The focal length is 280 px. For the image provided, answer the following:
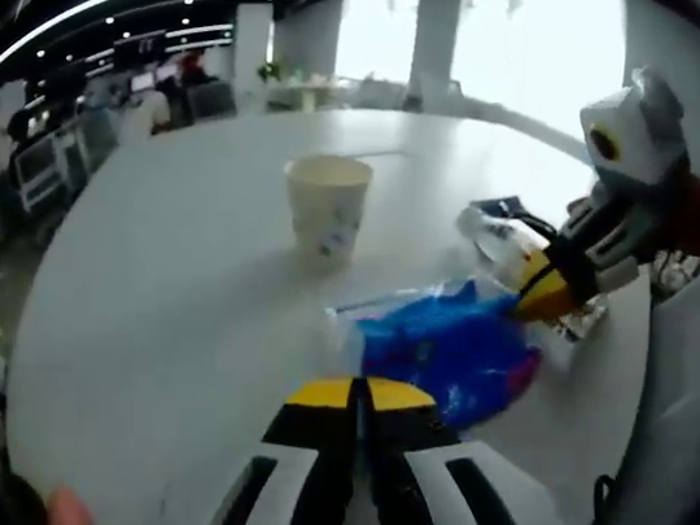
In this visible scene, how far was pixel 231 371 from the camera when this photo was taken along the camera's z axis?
15.2cm

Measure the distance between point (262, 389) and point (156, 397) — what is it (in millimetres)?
74

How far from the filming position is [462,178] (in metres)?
0.469

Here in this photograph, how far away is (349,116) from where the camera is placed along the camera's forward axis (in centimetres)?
92.5

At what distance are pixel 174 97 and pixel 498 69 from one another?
9.566 feet

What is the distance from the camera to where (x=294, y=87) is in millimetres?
2907

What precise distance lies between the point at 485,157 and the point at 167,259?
0.747m

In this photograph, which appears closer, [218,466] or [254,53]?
[218,466]

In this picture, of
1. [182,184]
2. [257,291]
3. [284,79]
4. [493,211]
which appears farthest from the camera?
[284,79]

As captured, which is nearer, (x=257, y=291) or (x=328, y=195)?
(x=328, y=195)

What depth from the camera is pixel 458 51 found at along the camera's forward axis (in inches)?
81.70

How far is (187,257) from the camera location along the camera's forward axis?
0.767ft

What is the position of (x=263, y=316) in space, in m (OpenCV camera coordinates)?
(-0.063, 0.039, 0.190)

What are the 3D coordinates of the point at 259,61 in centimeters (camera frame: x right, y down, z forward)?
(-182.3, -398.3, 418.1)

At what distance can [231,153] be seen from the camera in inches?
19.23

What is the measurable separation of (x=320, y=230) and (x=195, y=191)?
258 millimetres

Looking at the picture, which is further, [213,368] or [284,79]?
[284,79]

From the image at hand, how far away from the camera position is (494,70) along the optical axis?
1868 millimetres

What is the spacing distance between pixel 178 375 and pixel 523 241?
287 mm

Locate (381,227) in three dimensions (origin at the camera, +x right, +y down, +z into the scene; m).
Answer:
(0.035, -0.038, 0.299)

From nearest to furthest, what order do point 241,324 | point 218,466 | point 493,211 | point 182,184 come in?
1. point 218,466
2. point 241,324
3. point 493,211
4. point 182,184

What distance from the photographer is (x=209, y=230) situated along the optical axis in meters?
0.272

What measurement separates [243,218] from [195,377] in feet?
0.642
